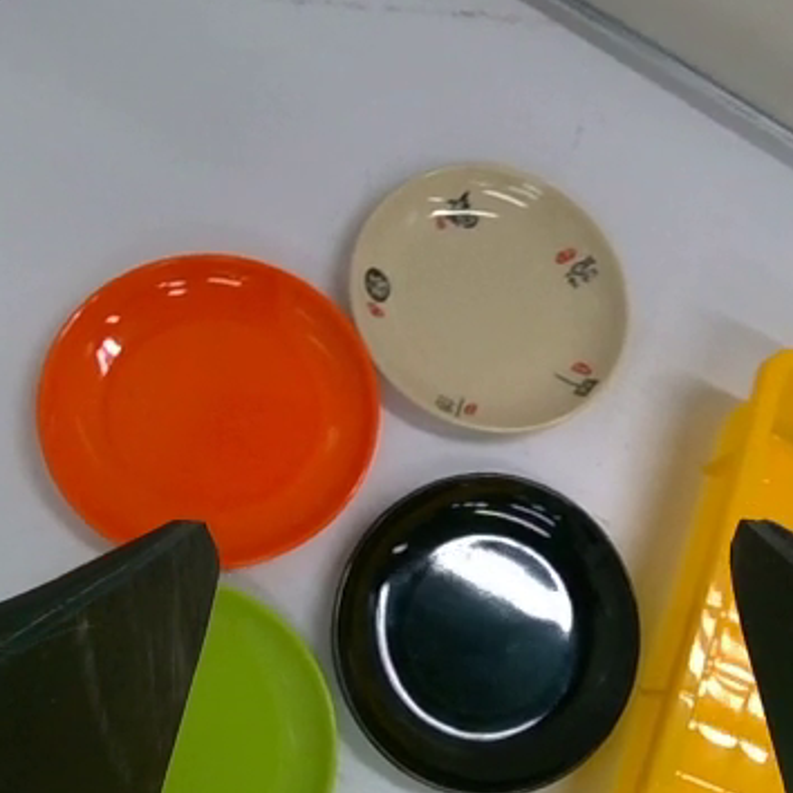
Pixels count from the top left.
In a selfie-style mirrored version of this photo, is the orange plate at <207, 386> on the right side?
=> Yes.
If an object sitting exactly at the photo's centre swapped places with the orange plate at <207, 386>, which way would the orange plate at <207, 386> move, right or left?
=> Right.
